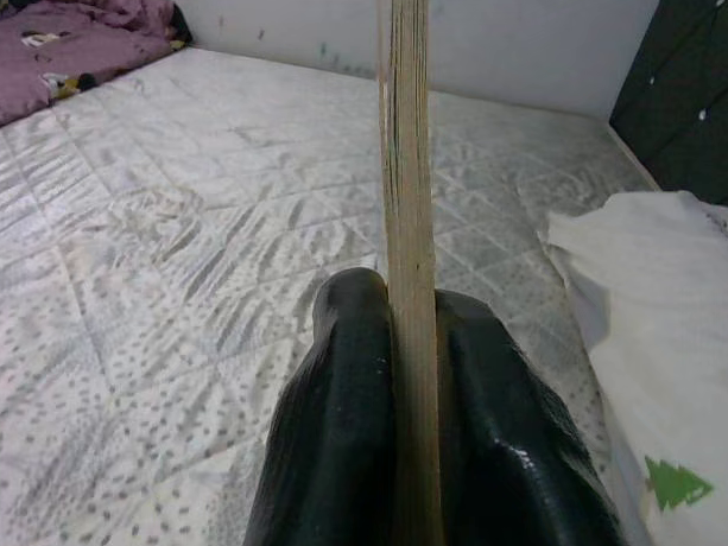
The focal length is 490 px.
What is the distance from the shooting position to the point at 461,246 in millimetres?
763

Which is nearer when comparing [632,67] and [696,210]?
[696,210]

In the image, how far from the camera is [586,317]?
58.9cm

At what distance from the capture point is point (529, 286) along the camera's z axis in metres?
0.700

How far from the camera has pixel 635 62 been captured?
1.244 meters

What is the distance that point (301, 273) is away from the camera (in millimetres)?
656

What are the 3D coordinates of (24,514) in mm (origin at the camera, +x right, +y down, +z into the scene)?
(-265, 189, 384)

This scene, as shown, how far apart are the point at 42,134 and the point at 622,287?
3.235 ft

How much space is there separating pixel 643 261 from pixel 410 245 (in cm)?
58.1

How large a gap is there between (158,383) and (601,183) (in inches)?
37.15

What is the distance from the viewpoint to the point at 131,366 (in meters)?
0.502

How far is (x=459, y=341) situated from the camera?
7.1cm

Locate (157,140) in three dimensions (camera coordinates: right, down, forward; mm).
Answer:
(-394, -253, 922)

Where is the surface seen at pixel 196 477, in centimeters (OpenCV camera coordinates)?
(-14.5, 17.7, 42.0)

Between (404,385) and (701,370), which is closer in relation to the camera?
(404,385)

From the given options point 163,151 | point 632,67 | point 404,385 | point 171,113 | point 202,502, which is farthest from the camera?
point 632,67

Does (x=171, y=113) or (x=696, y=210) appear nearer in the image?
(x=696, y=210)

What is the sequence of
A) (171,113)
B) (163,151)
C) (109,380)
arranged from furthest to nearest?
(171,113)
(163,151)
(109,380)

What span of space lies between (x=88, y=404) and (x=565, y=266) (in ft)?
1.966

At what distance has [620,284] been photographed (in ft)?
1.824

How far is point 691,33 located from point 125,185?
1.172m

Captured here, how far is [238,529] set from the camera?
39.1 cm

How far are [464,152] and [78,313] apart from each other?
808 mm
